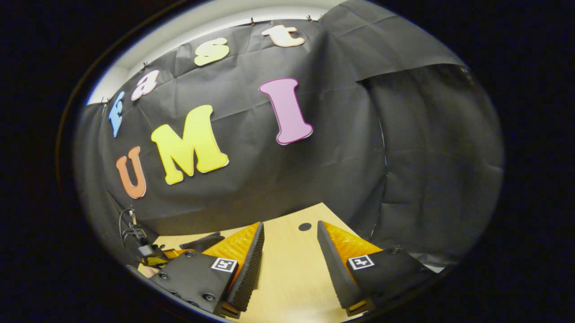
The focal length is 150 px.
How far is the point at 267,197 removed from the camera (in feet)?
2.000

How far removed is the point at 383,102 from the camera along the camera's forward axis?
1.884 feet

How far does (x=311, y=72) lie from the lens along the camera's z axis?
0.543m

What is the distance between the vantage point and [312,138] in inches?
23.83

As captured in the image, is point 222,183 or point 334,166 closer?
point 222,183

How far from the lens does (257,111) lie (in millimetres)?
530

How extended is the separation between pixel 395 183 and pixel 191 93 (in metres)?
1.172

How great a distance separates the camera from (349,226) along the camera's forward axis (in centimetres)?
76.2

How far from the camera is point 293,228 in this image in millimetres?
524

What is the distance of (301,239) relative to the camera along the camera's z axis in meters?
0.448

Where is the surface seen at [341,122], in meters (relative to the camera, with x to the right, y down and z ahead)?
(0.248, -0.228, 0.626)

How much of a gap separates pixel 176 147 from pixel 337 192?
0.796 meters

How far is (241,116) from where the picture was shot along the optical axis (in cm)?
52.5

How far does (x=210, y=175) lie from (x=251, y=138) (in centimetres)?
24.4

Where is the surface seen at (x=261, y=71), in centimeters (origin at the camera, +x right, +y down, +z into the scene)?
(-12.3, -48.4, 52.0)

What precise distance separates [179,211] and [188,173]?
9.16 inches

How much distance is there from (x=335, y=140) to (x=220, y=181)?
543mm

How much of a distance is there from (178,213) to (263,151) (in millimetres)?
552

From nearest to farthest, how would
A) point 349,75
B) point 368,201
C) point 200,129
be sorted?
point 200,129 → point 349,75 → point 368,201

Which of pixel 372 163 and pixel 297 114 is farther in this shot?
pixel 372 163

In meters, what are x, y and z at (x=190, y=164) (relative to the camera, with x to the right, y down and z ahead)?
(-0.412, -0.004, 0.509)

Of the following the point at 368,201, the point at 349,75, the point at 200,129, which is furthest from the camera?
the point at 368,201
